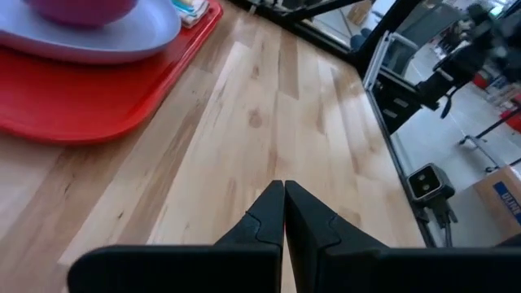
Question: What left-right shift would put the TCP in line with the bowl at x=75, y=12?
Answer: Left 19cm.

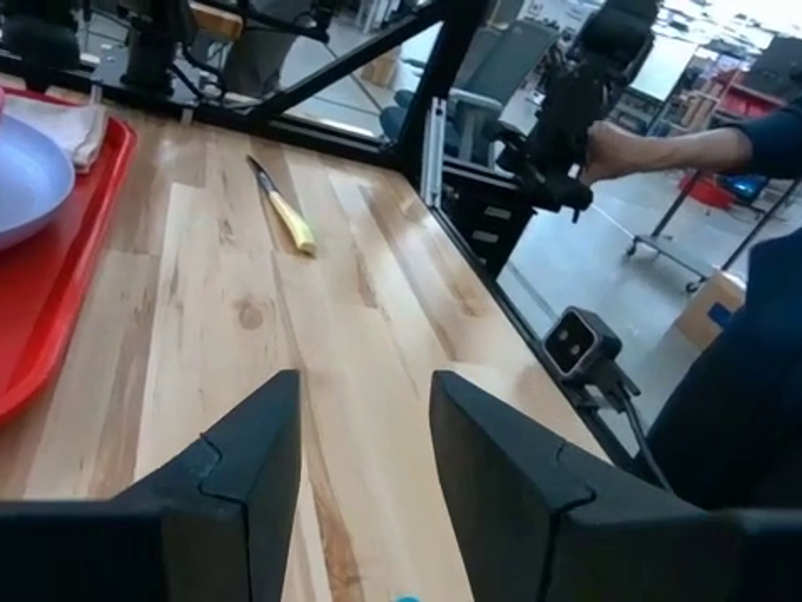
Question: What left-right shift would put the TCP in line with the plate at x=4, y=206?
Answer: Left 23cm.

